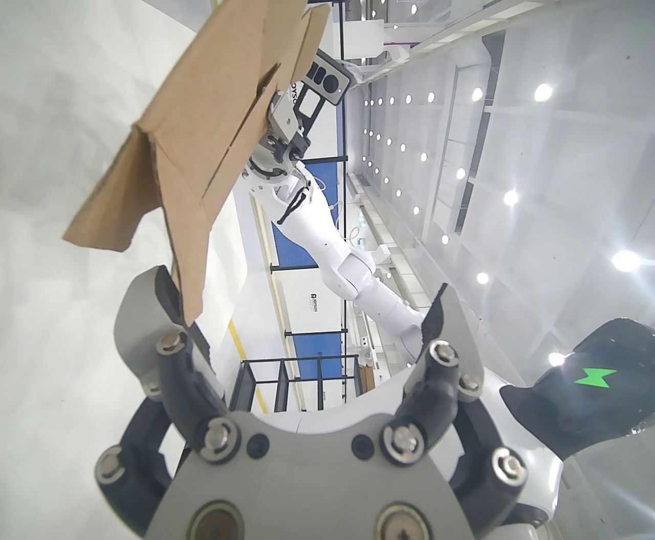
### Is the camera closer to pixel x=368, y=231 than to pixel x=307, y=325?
no

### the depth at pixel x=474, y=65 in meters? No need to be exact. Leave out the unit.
3.8

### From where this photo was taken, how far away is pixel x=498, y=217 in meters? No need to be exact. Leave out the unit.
3.8

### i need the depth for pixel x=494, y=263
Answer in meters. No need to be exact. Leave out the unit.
4.0

